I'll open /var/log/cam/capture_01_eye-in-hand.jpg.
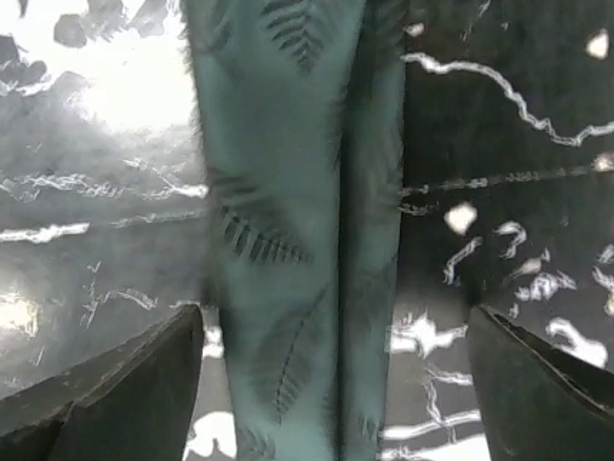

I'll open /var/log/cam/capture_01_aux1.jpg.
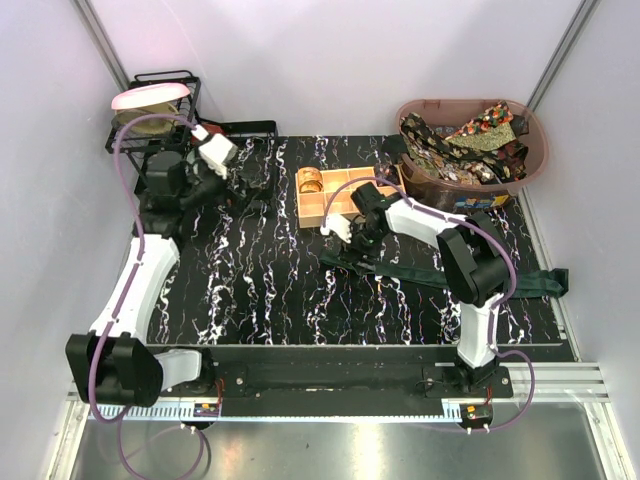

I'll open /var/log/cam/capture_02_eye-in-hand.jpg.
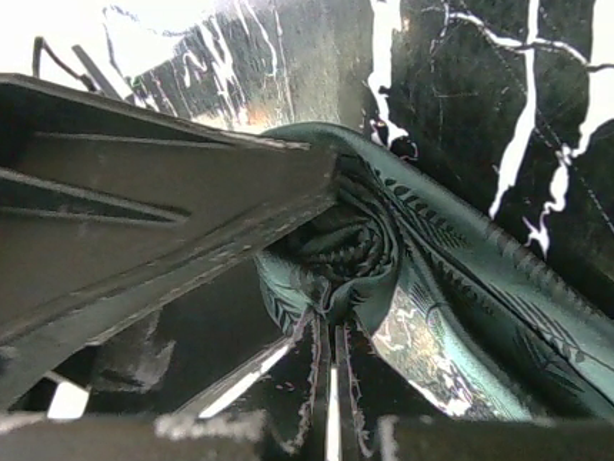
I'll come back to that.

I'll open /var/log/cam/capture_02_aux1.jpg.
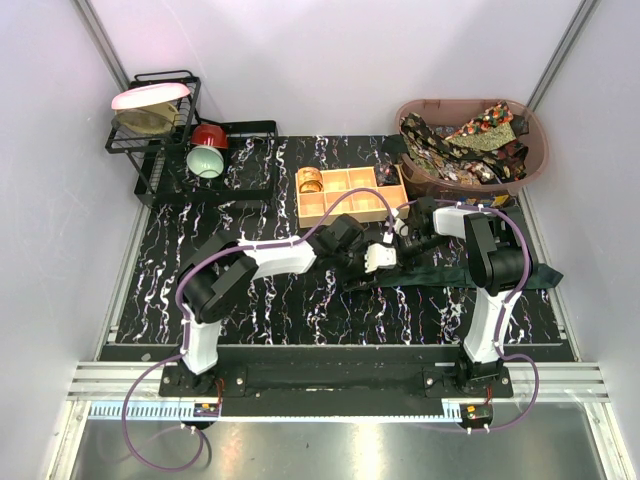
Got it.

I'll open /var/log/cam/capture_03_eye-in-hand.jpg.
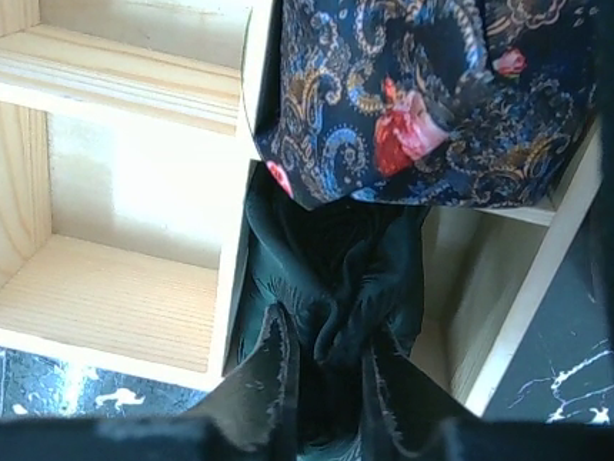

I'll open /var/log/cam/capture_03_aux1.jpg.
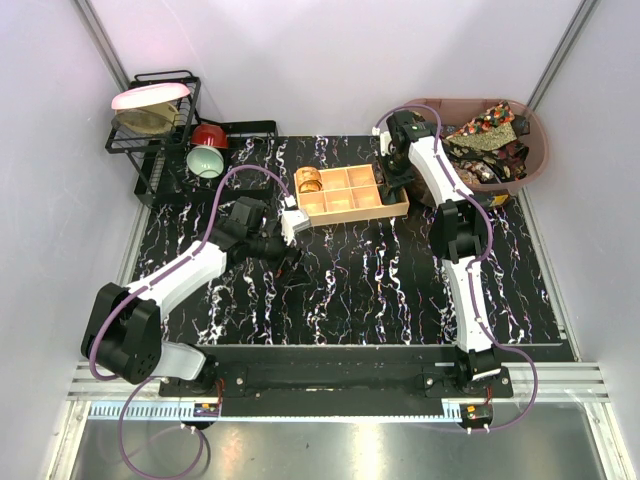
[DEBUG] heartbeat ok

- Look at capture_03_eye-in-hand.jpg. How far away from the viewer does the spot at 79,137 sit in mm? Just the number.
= 204
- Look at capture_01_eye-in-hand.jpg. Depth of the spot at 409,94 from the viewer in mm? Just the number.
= 128
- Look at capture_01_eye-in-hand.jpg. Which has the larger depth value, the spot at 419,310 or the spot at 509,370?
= spot at 419,310
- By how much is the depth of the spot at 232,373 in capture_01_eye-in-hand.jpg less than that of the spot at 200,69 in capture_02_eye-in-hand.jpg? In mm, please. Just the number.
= 78
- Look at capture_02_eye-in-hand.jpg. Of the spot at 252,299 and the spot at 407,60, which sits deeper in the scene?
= spot at 252,299
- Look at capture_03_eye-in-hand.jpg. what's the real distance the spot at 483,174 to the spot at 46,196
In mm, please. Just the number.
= 163
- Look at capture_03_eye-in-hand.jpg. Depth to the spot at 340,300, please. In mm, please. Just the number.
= 122
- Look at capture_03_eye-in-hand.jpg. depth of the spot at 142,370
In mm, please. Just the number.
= 178
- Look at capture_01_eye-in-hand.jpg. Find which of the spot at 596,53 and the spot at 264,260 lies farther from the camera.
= spot at 264,260
